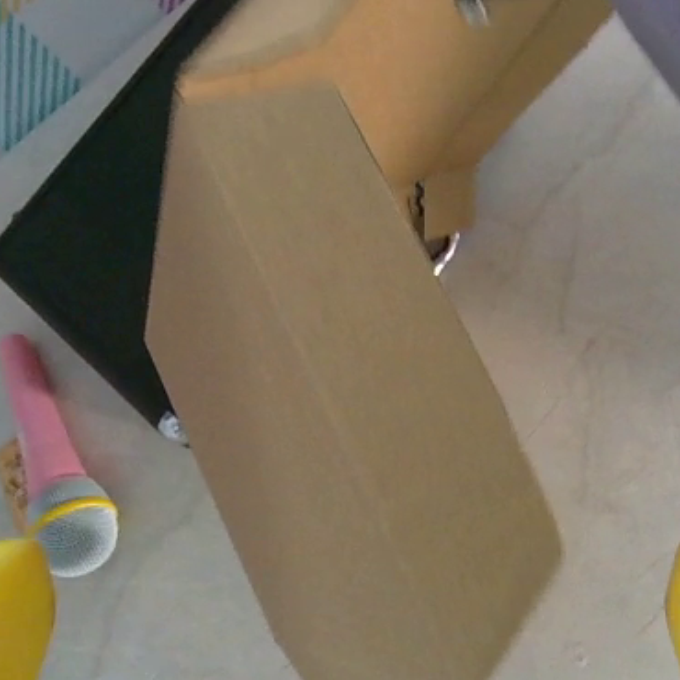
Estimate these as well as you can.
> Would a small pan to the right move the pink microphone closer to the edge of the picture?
yes
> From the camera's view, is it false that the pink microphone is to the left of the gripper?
no
